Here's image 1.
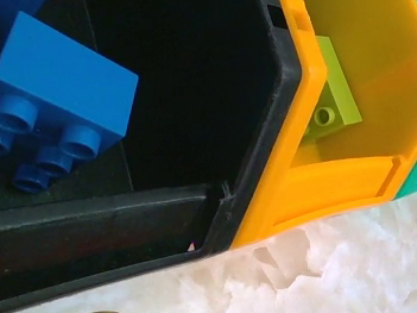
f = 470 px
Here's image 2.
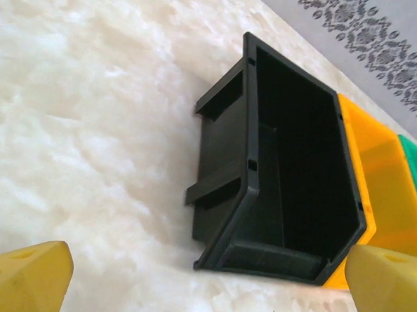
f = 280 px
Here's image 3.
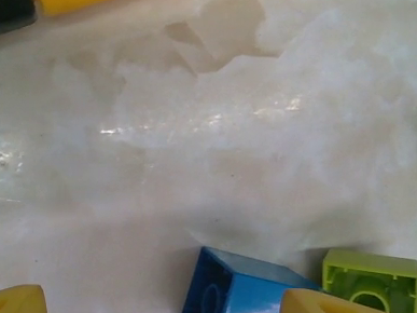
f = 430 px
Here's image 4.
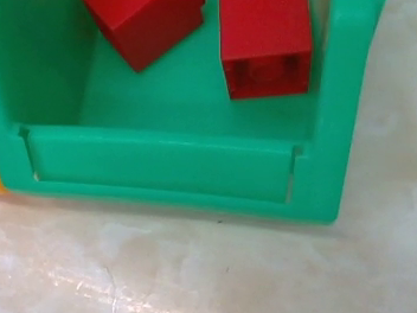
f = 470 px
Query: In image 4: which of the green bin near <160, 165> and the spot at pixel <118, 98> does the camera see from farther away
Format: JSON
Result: {"value": "spot at pixel <118, 98>"}
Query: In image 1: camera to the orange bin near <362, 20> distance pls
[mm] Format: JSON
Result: {"value_mm": 231}
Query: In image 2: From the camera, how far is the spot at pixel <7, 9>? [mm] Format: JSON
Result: {"value_mm": 202}
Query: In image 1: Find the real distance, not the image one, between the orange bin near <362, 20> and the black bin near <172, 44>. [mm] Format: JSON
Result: {"value_mm": 124}
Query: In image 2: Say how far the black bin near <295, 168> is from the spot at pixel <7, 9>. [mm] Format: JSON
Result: {"value_mm": 278}
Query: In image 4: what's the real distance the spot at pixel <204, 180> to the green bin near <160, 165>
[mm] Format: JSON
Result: {"value_mm": 15}
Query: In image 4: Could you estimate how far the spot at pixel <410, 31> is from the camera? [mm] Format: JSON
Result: {"value_mm": 200}
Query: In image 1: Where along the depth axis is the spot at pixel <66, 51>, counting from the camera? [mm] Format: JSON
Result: {"value_mm": 118}
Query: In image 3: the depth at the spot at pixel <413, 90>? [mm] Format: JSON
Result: {"value_mm": 191}
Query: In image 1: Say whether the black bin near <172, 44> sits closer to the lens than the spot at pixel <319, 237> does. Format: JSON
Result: {"value": true}
